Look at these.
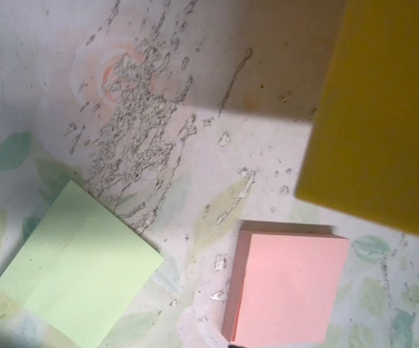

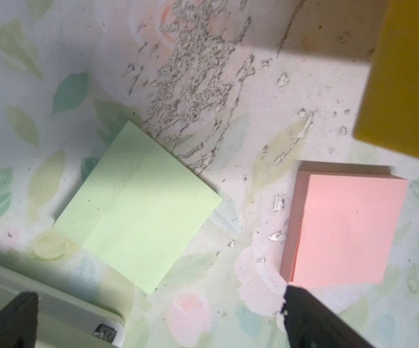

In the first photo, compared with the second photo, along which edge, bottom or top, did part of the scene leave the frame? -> bottom
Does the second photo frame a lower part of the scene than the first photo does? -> yes
